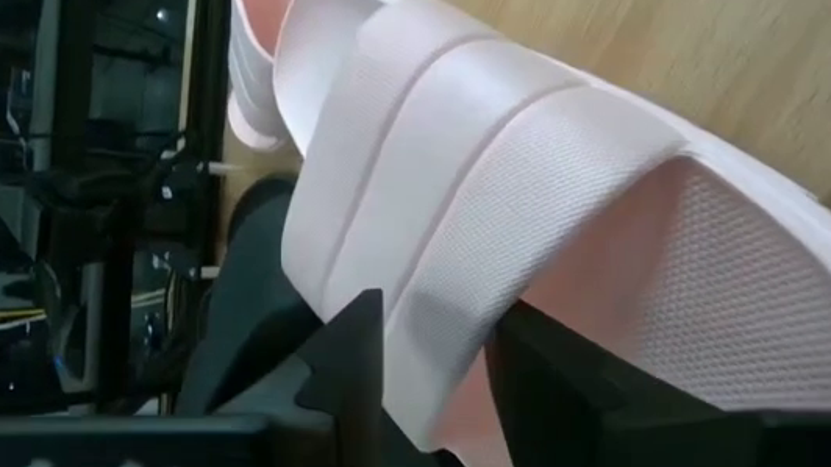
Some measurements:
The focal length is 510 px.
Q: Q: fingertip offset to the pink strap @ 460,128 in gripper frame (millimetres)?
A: 3 millimeters to the right, 38 millimeters up and 0 millimeters forward, gripper frame.
